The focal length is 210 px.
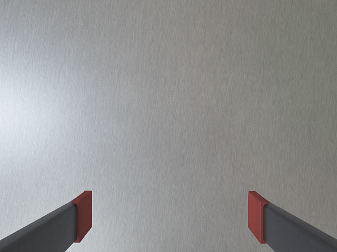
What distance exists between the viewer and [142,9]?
0.930ft

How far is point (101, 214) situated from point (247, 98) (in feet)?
0.799

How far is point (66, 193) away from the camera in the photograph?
0.276m

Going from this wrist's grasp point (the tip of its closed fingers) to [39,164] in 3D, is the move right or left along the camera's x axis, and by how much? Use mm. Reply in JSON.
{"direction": "left", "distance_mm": 169}

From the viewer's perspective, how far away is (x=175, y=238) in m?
0.275

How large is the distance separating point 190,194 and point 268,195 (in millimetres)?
101

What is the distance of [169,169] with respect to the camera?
277 mm

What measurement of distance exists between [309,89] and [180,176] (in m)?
0.204

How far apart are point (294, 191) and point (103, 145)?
255 mm

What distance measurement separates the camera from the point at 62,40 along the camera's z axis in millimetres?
282

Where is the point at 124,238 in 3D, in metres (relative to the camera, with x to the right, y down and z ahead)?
(-0.057, 0.146, 0.275)

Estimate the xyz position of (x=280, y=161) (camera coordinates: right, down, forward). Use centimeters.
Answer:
(14.6, 4.6, 27.8)

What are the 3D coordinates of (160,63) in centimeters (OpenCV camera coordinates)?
(-1.1, -8.2, 28.1)

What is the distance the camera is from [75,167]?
27.7 centimetres

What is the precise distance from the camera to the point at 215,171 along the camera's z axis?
10.92 inches

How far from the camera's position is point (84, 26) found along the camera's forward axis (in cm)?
28.3

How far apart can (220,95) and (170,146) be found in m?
0.094

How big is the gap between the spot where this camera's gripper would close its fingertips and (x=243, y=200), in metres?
0.164

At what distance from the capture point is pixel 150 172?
277mm

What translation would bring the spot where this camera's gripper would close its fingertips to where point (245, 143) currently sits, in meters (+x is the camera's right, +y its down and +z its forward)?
(0.100, -0.036, 0.129)

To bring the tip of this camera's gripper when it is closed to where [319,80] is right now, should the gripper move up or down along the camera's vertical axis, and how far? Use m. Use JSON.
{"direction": "up", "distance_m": 0.119}

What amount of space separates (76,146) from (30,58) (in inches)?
5.19
